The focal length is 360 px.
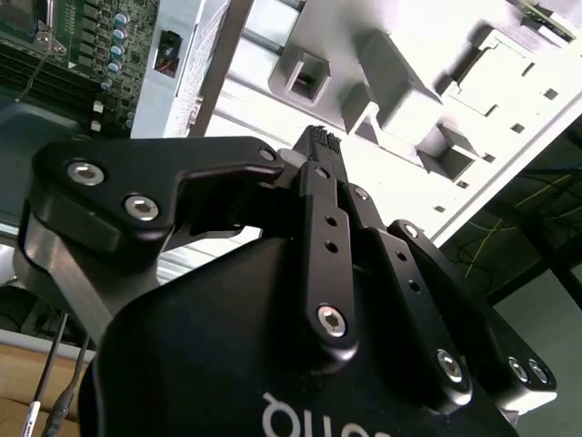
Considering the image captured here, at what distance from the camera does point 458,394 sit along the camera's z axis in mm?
70

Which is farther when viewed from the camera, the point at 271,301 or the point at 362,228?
the point at 362,228

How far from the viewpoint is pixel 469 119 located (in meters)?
0.353

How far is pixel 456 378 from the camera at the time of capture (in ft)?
0.240

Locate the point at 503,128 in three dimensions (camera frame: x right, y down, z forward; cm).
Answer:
(22.0, -9.1, 36.7)

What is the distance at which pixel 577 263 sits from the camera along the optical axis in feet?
3.943

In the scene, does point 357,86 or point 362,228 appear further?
point 357,86

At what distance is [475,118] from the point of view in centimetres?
35.2

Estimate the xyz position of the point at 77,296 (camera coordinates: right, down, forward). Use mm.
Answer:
(-43, 16, 72)

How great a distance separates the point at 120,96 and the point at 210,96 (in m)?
0.082

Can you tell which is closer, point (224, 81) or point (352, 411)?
point (352, 411)

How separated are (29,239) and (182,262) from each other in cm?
42.9

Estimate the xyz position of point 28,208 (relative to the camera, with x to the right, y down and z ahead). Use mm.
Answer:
(-55, -2, 76)

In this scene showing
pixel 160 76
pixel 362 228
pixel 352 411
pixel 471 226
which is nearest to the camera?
pixel 352 411

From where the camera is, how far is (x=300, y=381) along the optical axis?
0.065 metres

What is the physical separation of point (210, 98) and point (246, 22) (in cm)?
7.3

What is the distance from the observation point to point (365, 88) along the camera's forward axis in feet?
1.061

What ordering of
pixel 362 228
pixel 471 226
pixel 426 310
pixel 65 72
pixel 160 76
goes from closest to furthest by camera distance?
pixel 426 310 → pixel 362 228 → pixel 160 76 → pixel 65 72 → pixel 471 226

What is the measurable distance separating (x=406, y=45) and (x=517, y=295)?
1828 mm

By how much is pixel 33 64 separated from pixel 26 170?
0.333 feet

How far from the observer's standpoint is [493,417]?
81mm

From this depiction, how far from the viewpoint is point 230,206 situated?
11.4 cm

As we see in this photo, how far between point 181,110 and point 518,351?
0.203 meters
